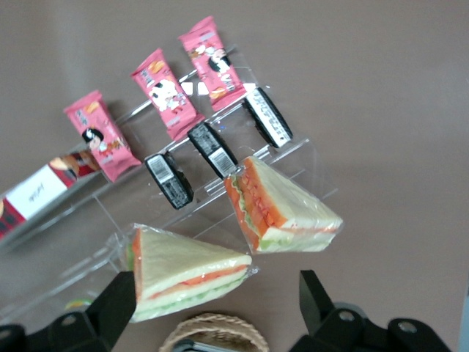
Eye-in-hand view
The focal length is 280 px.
Tell me the sideways offset of the sandwich at [282, 218] relative to the end effector. (in centimetres) Number only. Count right as positive.
=> 4.6
Estimate depth: the sandwich at [282, 218]. (in centimetres) Number only.
=> 23.1
